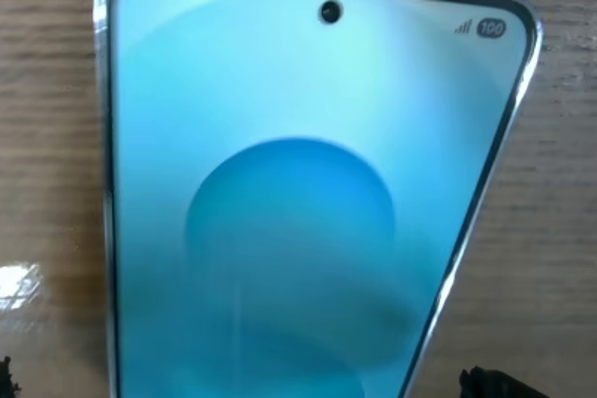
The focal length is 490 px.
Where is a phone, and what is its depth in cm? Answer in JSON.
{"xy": [313, 90], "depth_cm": 8.3}
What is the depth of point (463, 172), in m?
0.09
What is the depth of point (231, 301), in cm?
10.2
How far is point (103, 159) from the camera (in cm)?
9.2
